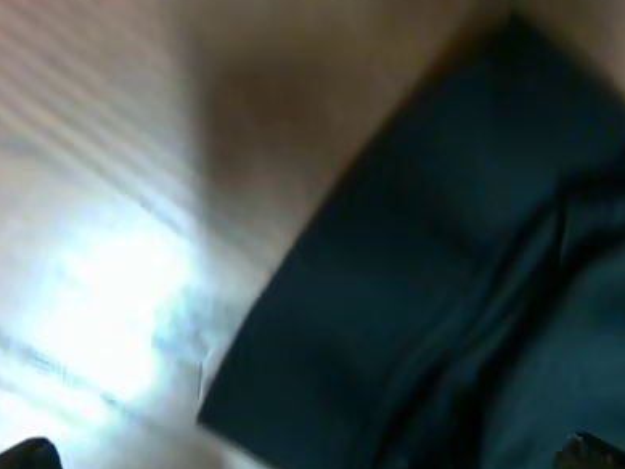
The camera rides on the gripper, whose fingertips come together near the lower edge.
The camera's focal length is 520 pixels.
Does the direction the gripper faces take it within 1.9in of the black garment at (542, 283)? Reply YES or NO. NO
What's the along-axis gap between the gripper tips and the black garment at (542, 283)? Close to 10cm.
